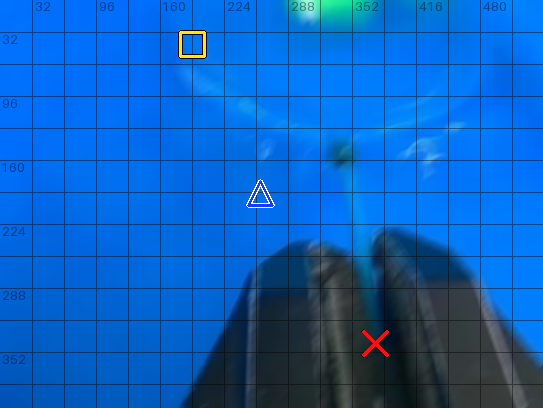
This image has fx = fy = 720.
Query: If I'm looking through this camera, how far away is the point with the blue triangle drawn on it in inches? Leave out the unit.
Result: 5.4
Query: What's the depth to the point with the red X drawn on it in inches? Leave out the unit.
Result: 2.8
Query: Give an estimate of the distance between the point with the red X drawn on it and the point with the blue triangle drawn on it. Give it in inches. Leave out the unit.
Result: 2.7
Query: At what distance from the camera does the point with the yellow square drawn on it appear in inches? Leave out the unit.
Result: 6.0
